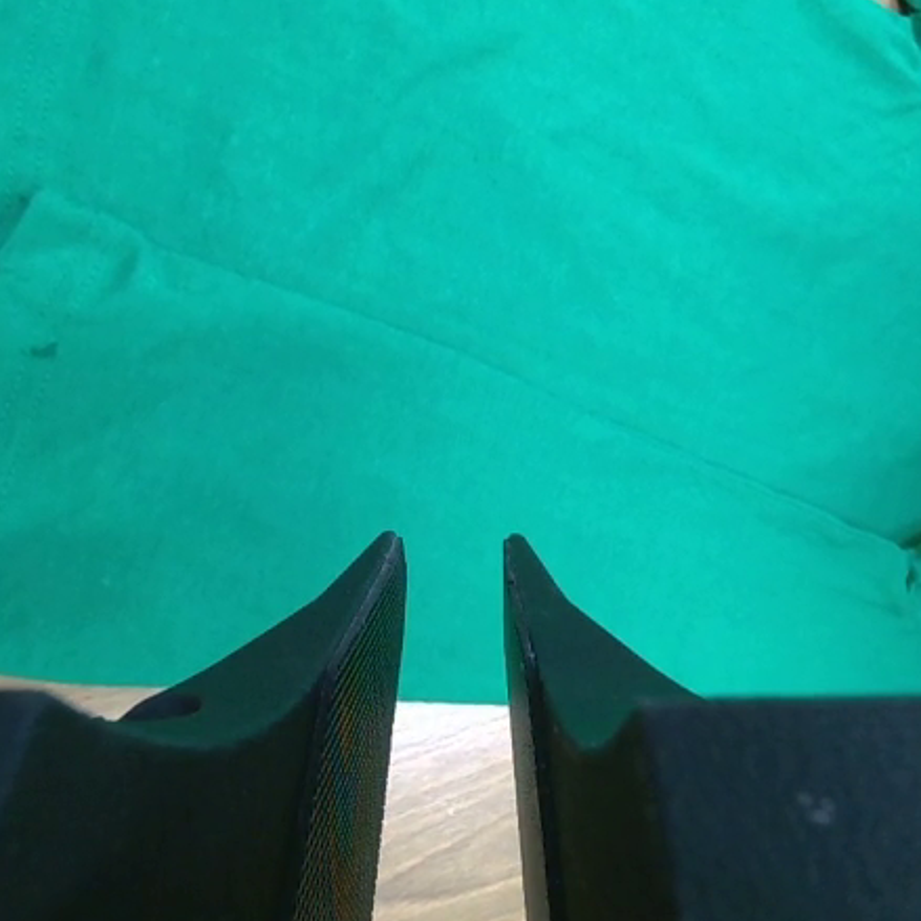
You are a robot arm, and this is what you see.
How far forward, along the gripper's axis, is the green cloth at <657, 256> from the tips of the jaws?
7.2 in.

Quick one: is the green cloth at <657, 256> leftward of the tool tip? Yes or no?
No.

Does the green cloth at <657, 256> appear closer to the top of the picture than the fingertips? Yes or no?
Yes.

